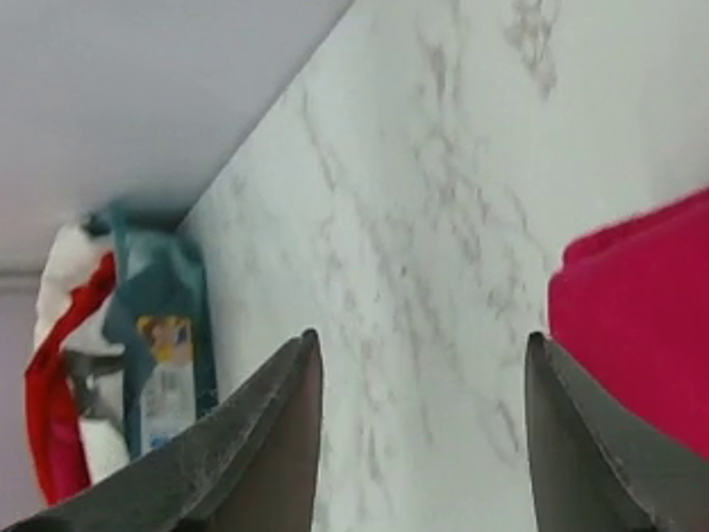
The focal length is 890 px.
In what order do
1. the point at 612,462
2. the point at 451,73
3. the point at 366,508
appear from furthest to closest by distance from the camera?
the point at 366,508, the point at 451,73, the point at 612,462

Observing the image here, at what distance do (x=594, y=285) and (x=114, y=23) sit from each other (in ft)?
1.283

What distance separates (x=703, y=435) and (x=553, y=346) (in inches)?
4.17

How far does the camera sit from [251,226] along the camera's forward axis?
0.728 metres

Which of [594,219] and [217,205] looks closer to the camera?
[594,219]

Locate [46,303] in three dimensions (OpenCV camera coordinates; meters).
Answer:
(-0.311, 0.038, 0.934)

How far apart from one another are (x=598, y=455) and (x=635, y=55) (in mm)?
264

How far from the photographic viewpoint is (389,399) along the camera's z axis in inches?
20.22

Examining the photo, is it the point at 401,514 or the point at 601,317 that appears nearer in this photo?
the point at 601,317

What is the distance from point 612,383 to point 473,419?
7.42 inches

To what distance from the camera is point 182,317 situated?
2.686ft

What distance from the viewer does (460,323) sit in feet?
1.448

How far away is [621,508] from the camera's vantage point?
7.8 cm

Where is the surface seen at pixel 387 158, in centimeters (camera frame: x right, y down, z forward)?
(1.9, -6.2, 50.8)

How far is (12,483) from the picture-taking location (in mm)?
972

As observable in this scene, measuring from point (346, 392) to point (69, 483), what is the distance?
1.066ft

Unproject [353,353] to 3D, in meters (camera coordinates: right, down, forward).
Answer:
(0.000, 0.054, 0.555)

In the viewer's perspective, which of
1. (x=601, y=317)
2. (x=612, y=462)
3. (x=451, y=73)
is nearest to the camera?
(x=612, y=462)

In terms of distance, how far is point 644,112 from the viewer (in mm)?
320

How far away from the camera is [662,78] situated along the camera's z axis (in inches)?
12.24

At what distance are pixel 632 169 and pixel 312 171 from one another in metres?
0.316

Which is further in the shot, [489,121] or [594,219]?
[489,121]

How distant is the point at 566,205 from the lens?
14.24 inches
